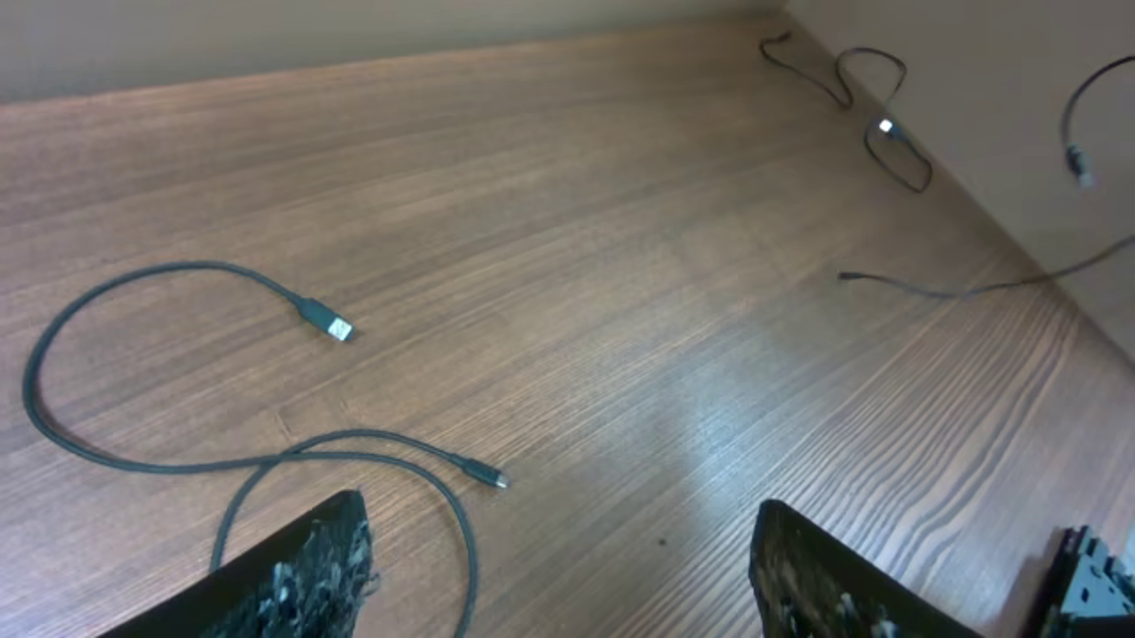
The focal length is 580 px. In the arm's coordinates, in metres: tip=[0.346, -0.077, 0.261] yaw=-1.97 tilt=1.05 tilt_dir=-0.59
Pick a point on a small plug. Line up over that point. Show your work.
Small plug: at (316, 312)
Where the gripper would land: (403, 631)
Offset right in the image ≈ -0.087 m
Offset up in the image ≈ 0.186 m
Image right, in the arm's axes = (cos(yaw), sin(yaw)) = (cos(-1.97), sin(-1.97)) = (-0.389, -0.921)
Image up, in the arm's axes = (-sin(yaw), cos(yaw)) = (0.921, -0.389)
Move = offset right * image right + offset up * image up = -0.087 * (-0.389, -0.921) + 0.186 * (0.921, -0.389) = (0.205, 0.008) m
Goal = tip + move = (0.346, -0.077) + (0.205, 0.008) = (0.551, -0.069) m
Distance to move = sqrt(0.205^2 + 0.008^2) = 0.205 m
Already lined up (within 0.02 m)? 0.205 >= 0.02, so no
